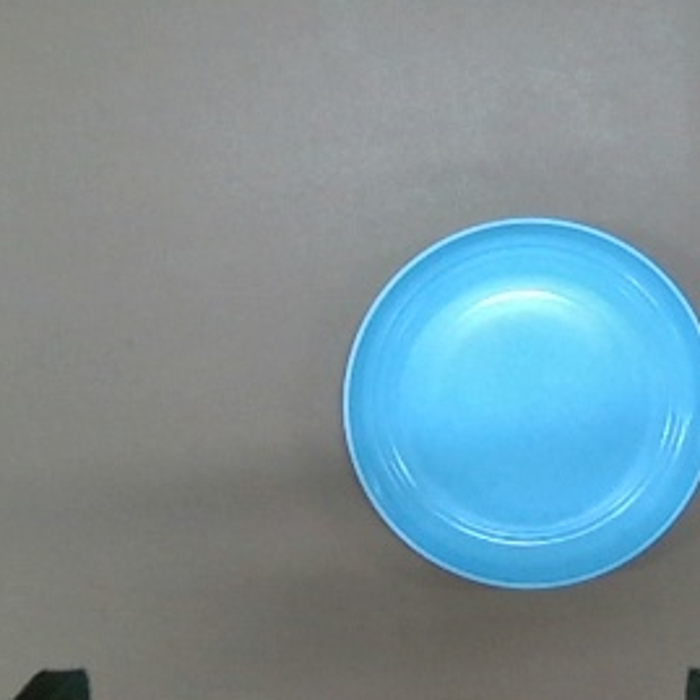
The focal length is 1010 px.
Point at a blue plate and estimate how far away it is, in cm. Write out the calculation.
Pixel: (529, 402)
Edges: (398, 536), (663, 271)
Apparent span = sqrt((663 - 398)**2 + (536 - 271)**2) = 375 px
Physical span ~ 19.8 cm
Distance = focal length * physical span / apparent span = 1010 * 19.8 / 375 = 53.3 cm
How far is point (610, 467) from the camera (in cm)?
55.1
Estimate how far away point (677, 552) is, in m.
0.560
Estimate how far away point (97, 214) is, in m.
0.548
